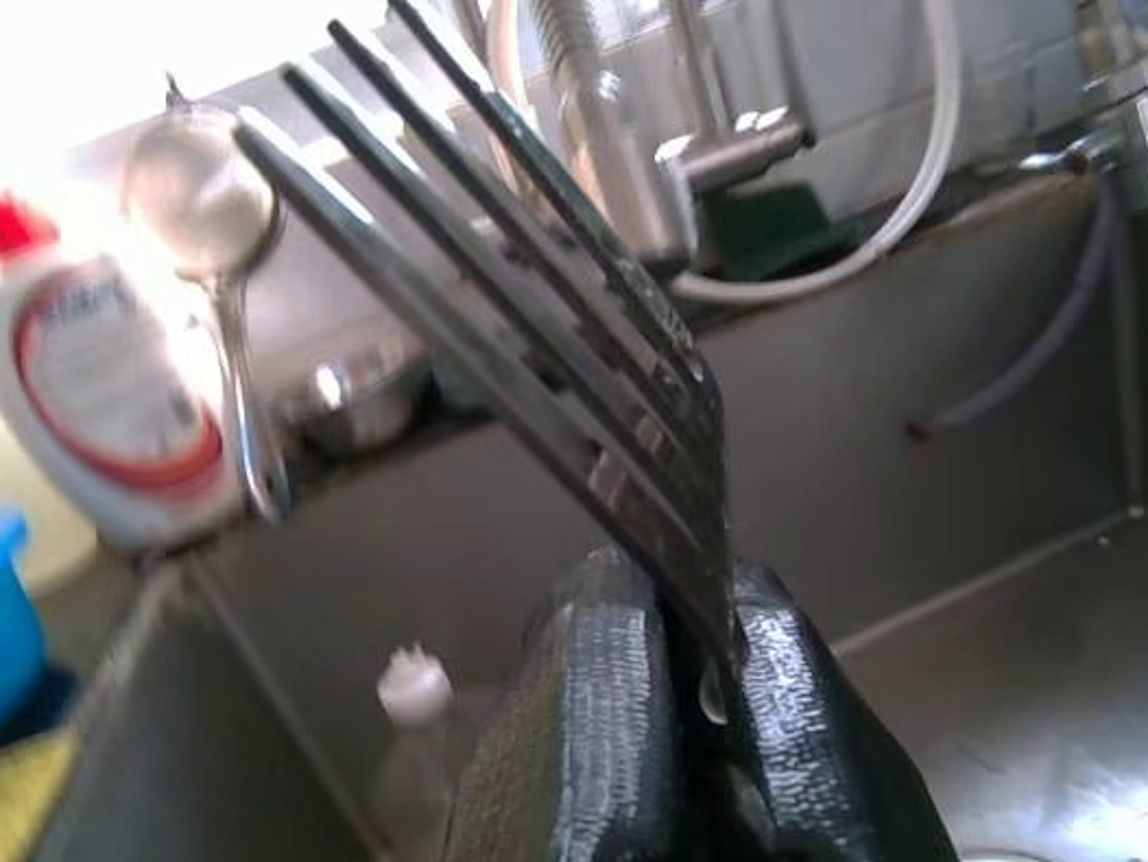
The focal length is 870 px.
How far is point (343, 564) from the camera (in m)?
0.434
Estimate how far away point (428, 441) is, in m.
0.424
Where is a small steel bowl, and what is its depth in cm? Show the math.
Position in the image: (359, 398)
Endpoints: (286, 430), (426, 376)
Apparent size = √((426 - 286)² + (430 - 376)²) = 150 px
Physical size ≈ 7.4 cm
Distance = focal length · physical size / apparent size = 870 · 7.4 / 150 = 42.9 cm
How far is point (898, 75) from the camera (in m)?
0.478
